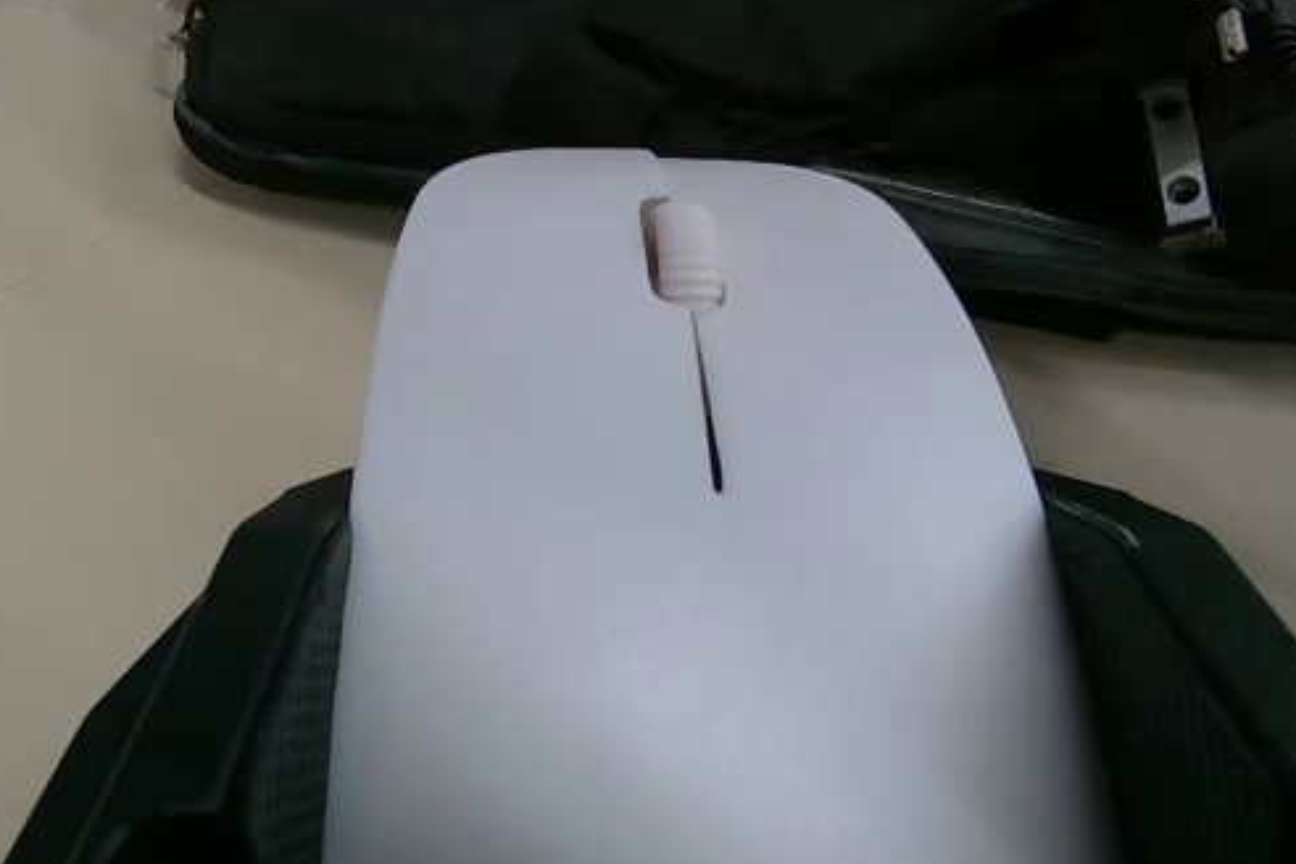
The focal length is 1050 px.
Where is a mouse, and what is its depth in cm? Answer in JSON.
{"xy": [715, 730], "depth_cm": 6.7}
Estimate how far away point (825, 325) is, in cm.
9.0
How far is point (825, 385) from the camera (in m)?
0.084
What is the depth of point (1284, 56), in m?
0.146
